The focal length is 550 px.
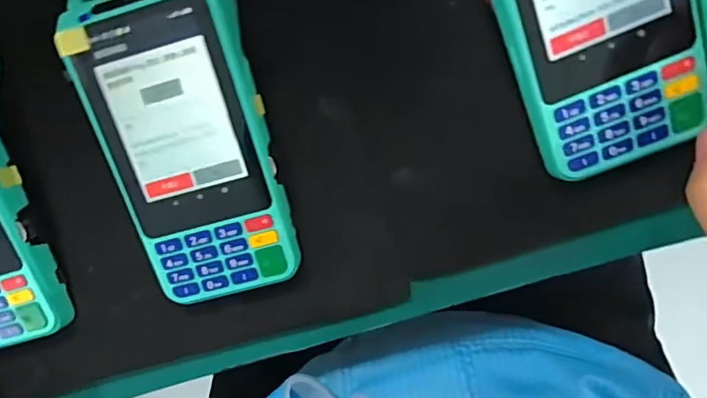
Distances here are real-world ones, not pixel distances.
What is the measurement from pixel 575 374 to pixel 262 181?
0.745 feet

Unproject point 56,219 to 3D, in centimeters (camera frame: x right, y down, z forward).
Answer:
(-16.8, 1.2, 30.3)

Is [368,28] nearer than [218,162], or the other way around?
[218,162]

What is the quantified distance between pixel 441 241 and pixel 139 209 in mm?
159

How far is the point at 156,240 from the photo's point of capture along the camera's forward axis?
10.66 inches

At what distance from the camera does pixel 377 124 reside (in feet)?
0.983

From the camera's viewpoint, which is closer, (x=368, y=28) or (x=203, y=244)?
(x=203, y=244)

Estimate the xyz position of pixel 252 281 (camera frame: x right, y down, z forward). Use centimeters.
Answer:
(-5.2, 4.3, 27.9)

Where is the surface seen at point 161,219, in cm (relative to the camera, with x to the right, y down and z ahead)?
(-9.5, 1.0, 26.9)

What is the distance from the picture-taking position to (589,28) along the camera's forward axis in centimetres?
25.1

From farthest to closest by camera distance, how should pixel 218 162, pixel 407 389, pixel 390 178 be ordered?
pixel 407 389, pixel 390 178, pixel 218 162

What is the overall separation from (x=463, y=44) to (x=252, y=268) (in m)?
0.161

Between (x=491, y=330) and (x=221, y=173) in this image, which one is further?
(x=491, y=330)

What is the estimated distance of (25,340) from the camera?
0.289 meters

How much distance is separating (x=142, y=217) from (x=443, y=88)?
169mm

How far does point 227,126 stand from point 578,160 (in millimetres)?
164

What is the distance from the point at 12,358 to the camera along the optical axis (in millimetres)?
300

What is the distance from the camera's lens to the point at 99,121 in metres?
0.253

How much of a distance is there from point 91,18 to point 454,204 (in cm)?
19.6

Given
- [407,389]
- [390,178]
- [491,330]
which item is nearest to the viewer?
[390,178]

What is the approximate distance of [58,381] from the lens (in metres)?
0.308

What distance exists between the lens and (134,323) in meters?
0.309

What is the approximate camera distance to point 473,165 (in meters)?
0.301
